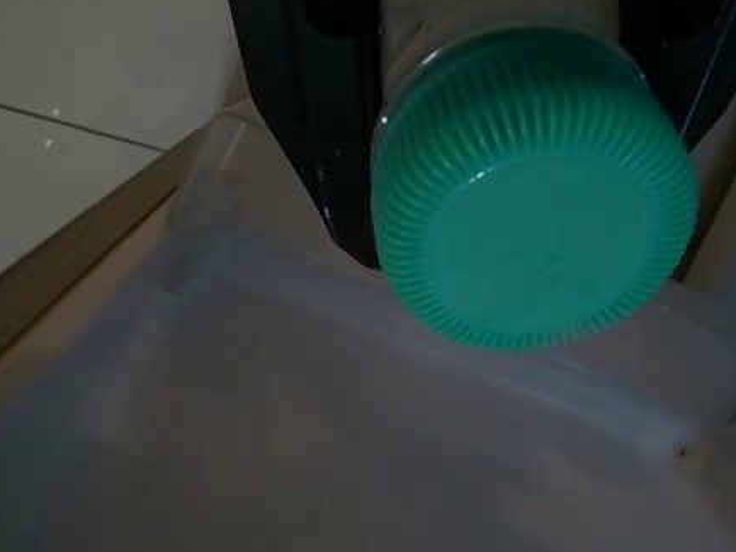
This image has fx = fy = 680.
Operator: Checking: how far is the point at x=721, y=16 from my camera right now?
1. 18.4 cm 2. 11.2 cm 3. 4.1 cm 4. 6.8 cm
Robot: 4
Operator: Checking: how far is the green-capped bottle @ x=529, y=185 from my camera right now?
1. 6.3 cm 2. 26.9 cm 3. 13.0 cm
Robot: 1
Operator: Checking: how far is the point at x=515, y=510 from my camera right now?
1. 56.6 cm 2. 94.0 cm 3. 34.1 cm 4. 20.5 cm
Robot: 3
